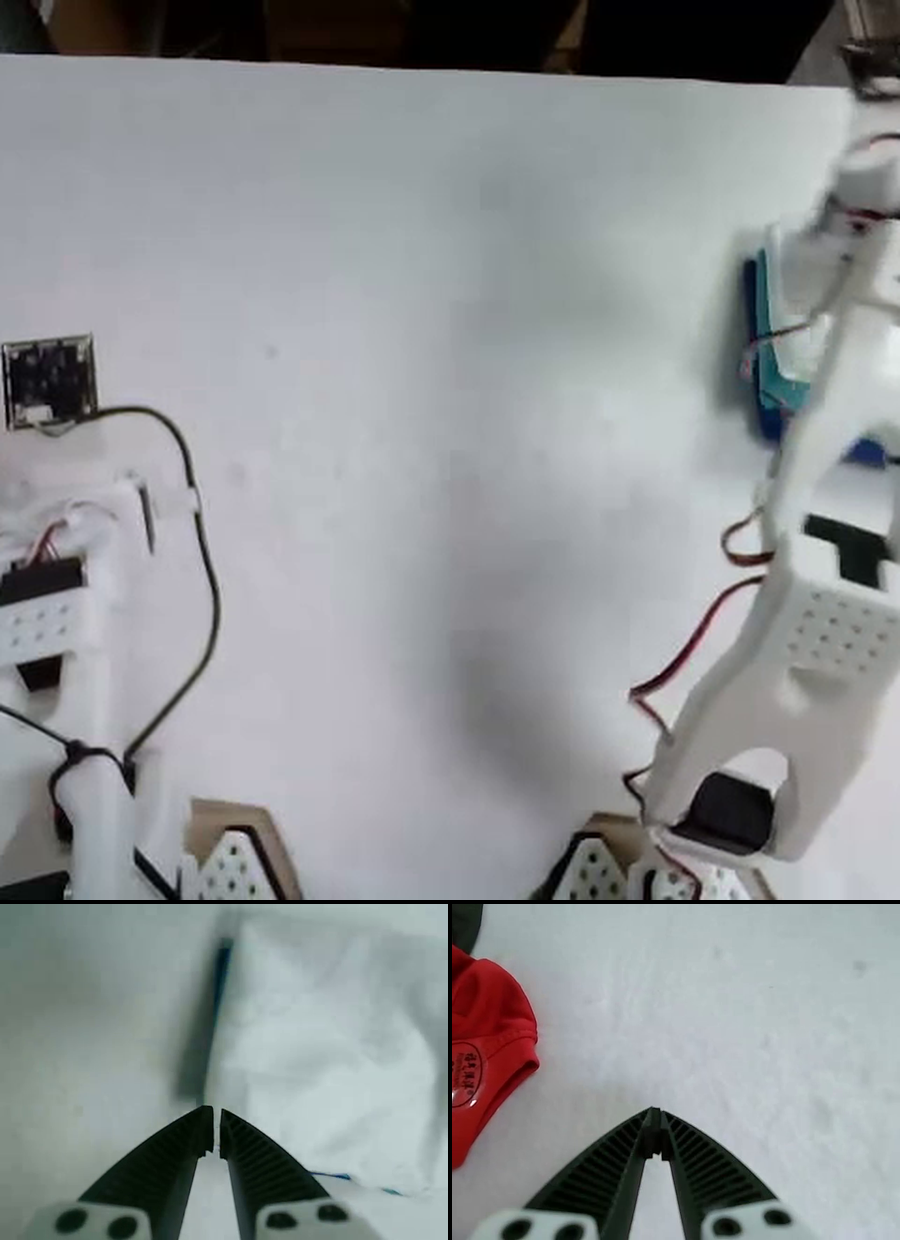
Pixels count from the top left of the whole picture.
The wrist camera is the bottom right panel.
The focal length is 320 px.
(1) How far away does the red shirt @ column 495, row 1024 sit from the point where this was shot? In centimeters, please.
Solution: approximately 16.7 cm
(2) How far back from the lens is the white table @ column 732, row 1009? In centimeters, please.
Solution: approximately 17.4 cm
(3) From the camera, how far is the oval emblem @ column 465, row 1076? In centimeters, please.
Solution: approximately 15.1 cm
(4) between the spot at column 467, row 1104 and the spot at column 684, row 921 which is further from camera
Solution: the spot at column 684, row 921
